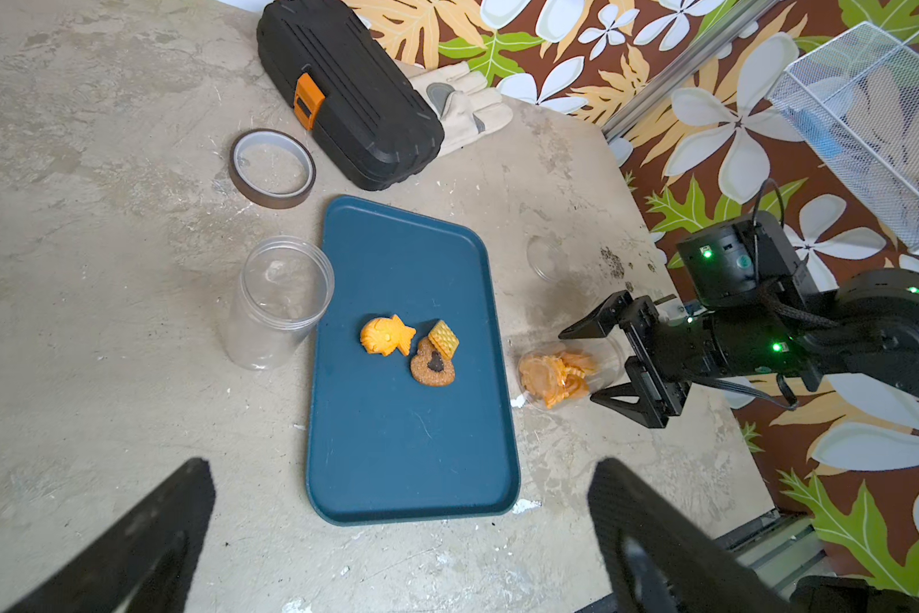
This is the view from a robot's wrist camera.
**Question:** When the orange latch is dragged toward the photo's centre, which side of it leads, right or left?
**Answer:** Right

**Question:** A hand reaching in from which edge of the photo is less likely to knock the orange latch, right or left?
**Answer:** Right

